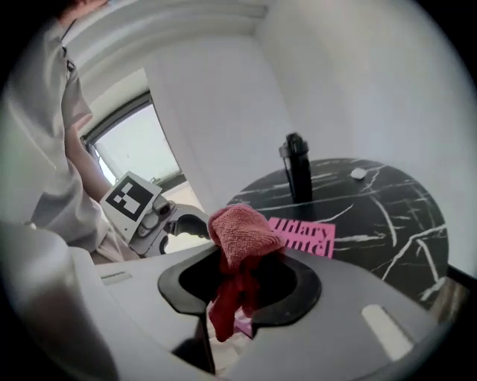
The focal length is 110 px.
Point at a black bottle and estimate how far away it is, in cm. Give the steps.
Position in the image: (298, 167)
Edges: (284, 169), (310, 166)
Apparent span = sqrt((310 - 284)**2 + (169 - 166)**2) = 26 px
Real span ~ 7.6 cm
Depth = focal length * real span / apparent span = 110 * 7.6 / 26 = 32.2 cm
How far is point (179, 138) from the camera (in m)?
0.64
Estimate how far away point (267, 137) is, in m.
0.86
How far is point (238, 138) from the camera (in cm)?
77.9
